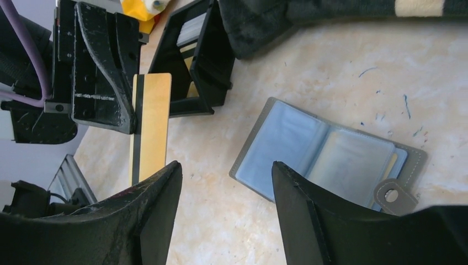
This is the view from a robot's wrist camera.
Relative to the hand, does the card holder near (341,157) fall on the left or right?

Right

Along the approach direction, how far is the card holder near (341,157) past the fingertips (centimetres)? Roughly is fine.

5 centimeters

